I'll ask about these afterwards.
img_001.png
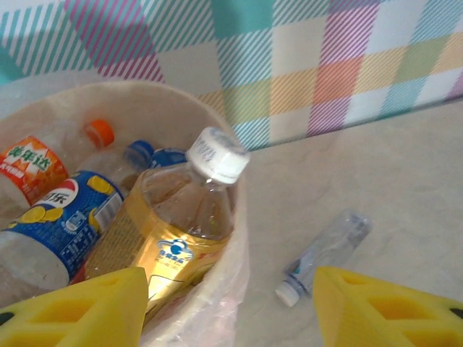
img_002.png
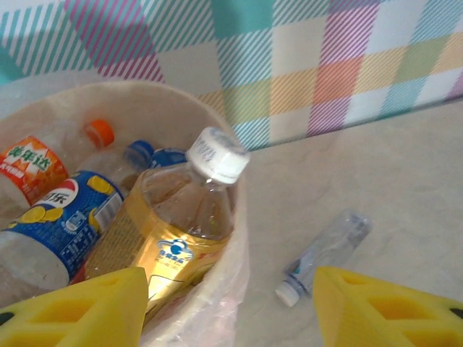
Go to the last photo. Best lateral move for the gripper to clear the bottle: left.
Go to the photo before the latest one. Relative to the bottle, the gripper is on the left.
